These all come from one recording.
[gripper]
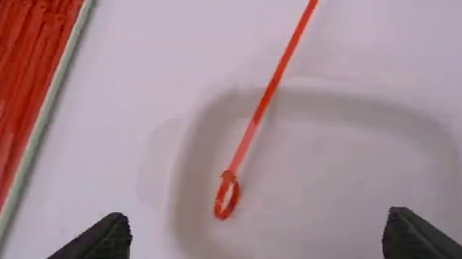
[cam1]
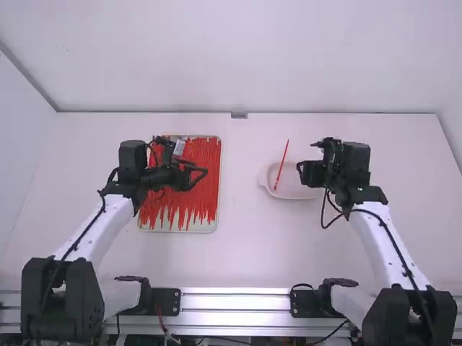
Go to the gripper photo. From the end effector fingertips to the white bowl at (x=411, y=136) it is 198 mm.
